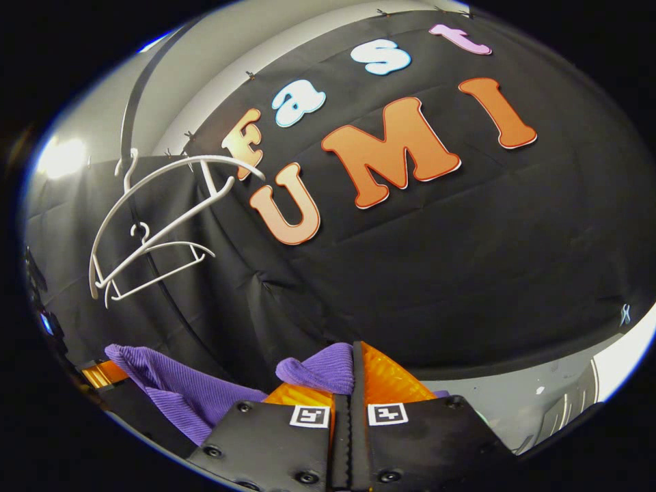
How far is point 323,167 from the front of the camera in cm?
71.5

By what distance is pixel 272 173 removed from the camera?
0.804 meters

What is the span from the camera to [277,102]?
73.4 centimetres

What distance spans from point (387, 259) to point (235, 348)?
718mm

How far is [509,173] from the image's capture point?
1.571ft

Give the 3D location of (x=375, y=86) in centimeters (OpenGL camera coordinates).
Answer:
(15.0, 64.4, -56.5)

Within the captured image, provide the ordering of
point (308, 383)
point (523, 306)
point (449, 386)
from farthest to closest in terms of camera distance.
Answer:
point (449, 386) → point (523, 306) → point (308, 383)

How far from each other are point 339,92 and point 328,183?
41.6 cm

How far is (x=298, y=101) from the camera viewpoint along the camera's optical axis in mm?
695

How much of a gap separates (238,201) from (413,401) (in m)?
1.016

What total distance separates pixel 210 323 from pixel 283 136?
0.874 meters

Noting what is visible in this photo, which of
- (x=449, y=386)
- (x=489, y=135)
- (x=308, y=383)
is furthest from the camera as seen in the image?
(x=449, y=386)

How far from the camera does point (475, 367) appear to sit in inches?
33.34

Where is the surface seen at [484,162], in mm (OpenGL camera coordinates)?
(479, 300, -507)

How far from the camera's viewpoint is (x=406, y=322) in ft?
2.648

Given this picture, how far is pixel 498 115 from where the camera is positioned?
427 millimetres

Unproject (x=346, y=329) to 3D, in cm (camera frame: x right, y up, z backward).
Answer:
(7.9, -43.8, -95.2)

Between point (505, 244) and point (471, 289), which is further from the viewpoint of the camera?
point (471, 289)

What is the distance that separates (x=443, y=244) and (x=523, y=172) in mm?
408

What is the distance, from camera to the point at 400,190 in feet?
2.078

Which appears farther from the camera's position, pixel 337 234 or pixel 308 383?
pixel 337 234

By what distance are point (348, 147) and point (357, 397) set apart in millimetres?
733

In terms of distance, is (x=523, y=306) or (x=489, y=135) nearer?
(x=489, y=135)
